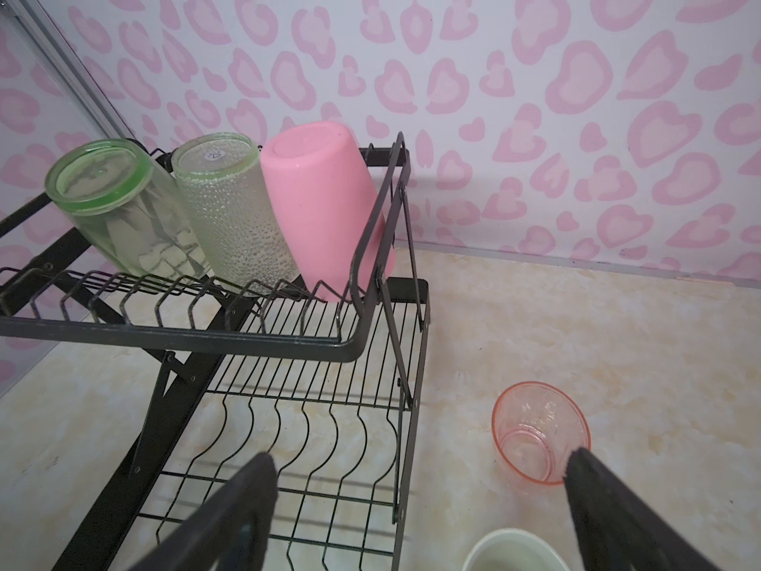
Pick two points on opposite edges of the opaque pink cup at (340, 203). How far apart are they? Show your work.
True size: about 6.7 cm
Endpoints: (281, 230), (375, 188)
Apparent size = sqrt((375 - 281)^2 + (230 - 188)^2) = 103 px
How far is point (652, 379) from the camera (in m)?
0.391
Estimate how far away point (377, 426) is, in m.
0.375
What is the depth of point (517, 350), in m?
0.433
